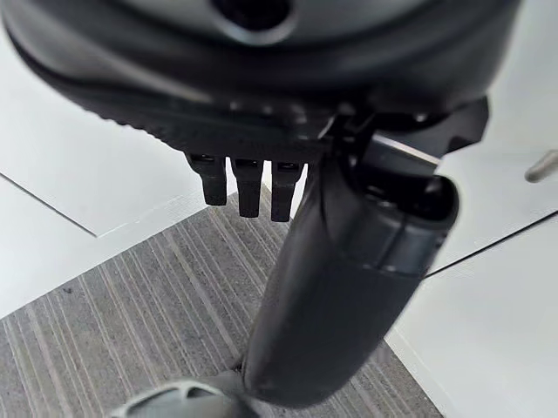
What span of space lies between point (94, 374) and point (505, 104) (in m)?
0.719

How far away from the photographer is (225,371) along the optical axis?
1.692 ft

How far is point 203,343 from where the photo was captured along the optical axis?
0.539 meters

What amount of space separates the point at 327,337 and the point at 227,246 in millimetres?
577

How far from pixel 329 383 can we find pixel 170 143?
0.085 m

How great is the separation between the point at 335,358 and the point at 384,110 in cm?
6.5

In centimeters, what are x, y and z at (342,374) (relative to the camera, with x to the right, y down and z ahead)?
(1.5, 4.6, 7.9)

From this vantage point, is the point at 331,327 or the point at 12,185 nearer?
the point at 331,327

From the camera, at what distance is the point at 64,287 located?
0.580m

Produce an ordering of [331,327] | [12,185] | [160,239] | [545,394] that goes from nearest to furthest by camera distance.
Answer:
[331,327]
[545,394]
[12,185]
[160,239]

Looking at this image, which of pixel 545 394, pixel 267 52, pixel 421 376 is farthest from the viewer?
pixel 421 376

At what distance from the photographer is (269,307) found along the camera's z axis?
3.08 inches

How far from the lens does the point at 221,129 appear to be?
5.7 cm

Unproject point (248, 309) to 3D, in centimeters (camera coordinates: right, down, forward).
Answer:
(-9.1, 19.3, 56.6)

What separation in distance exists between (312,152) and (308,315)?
4.1 centimetres

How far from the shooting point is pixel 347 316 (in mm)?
63

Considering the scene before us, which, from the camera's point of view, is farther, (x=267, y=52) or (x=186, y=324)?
(x=186, y=324)

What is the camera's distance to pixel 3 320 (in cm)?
54.8

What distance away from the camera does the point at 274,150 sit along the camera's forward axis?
7.3 cm

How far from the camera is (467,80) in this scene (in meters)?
0.048

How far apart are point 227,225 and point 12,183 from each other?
1.217 feet

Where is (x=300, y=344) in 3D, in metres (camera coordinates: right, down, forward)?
(0.003, 0.035, 0.073)

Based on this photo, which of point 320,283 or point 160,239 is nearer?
point 320,283
